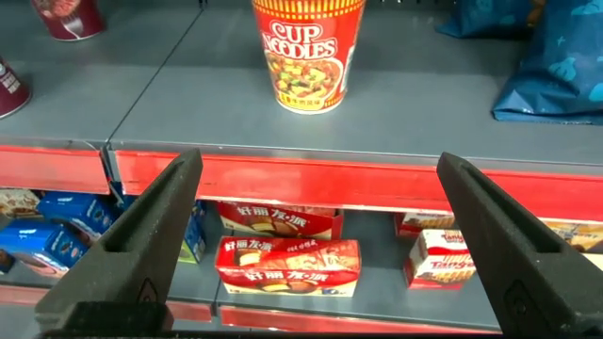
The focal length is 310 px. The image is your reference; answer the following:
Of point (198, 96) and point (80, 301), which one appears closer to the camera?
point (80, 301)

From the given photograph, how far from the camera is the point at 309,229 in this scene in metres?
0.594

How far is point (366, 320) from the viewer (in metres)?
0.555

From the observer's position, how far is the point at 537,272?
7.2 cm

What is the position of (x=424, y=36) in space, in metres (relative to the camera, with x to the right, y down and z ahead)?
(0.153, -0.169, 0.391)

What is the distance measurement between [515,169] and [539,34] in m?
0.124

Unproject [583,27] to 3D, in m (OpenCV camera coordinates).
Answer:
(0.209, -0.106, 0.233)

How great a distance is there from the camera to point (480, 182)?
104 mm

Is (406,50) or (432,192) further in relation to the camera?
(406,50)

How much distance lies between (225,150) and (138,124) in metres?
0.093

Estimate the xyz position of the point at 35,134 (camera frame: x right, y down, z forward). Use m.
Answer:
(-0.242, -0.032, 0.277)

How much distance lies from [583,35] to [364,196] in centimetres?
20.3

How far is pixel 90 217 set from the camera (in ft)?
1.889

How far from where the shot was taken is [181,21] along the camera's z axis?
430 millimetres

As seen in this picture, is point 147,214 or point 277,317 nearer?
point 147,214

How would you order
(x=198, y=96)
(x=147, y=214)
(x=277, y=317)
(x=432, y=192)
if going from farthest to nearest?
(x=277, y=317), (x=198, y=96), (x=432, y=192), (x=147, y=214)

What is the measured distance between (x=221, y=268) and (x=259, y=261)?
6.4 centimetres

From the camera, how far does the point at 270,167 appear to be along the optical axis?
25.5 centimetres

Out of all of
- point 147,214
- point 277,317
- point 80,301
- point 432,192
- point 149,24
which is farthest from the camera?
point 277,317

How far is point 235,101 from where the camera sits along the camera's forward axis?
1.000 feet

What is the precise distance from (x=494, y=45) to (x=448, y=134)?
189mm

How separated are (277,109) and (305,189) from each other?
0.085 meters

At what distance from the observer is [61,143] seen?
0.272m
